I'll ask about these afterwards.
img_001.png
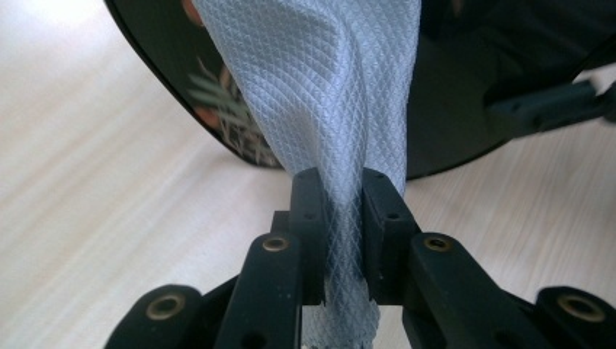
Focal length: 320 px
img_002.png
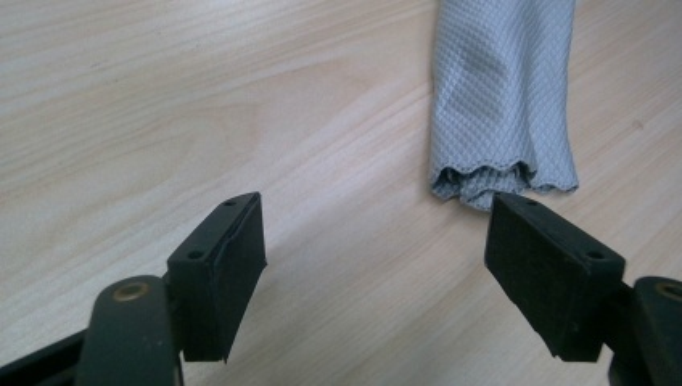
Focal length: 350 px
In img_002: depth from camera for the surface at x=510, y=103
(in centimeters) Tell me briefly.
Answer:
The camera is 14.0 cm from the surface at x=510, y=103.
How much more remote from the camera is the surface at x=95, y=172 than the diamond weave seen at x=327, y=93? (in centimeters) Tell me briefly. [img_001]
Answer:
11.3 cm behind.
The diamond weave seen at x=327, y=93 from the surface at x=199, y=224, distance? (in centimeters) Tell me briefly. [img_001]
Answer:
My estimate is 14.4 cm.
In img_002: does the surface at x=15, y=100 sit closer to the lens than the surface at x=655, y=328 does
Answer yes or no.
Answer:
No.
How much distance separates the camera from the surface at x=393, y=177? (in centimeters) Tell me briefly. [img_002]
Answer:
Maybe 15.1 cm.
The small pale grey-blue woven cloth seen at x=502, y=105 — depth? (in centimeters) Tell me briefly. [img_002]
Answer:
It's roughly 14.0 cm from the lens.
